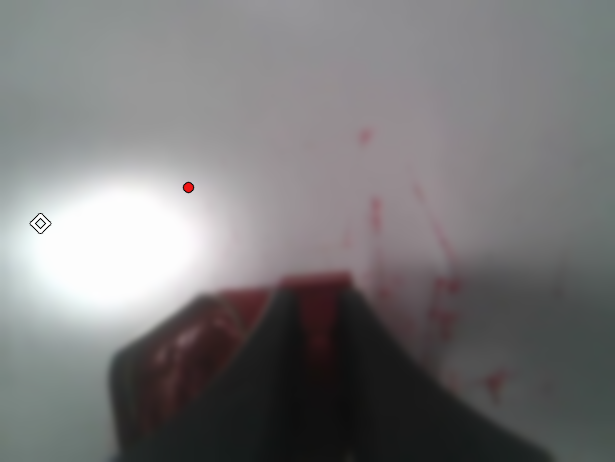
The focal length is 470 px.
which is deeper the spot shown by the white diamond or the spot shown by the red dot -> the spot shown by the white diamond
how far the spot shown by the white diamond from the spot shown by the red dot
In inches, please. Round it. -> 8 inches
